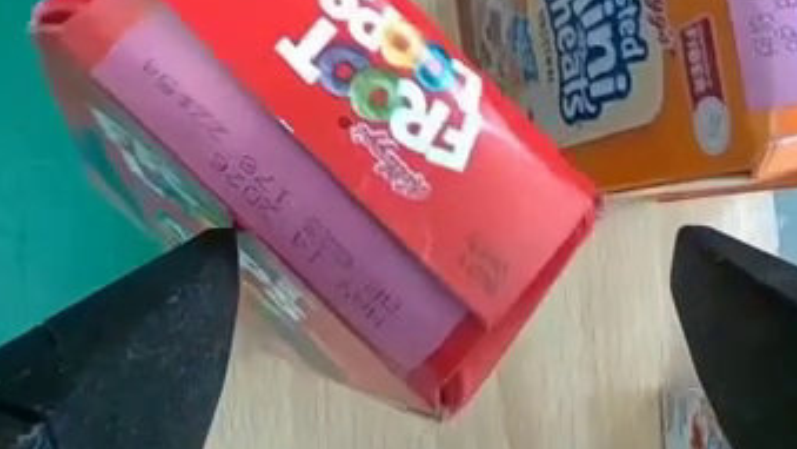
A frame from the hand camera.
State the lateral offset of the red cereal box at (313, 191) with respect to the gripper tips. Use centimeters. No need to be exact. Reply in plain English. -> The lateral move that lines the hand up with the red cereal box at (313, 191) is 2 cm to the left.
